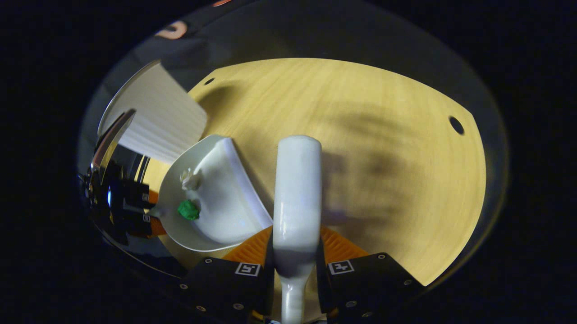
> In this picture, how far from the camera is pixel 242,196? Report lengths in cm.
~20.8 cm
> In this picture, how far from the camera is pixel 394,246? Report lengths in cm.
~12.5 cm
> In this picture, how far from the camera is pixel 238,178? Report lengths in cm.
~21.8 cm
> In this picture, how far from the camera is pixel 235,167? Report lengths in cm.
~22.5 cm
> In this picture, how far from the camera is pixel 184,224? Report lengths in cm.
~20.4 cm
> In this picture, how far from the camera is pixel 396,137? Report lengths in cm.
~16.6 cm
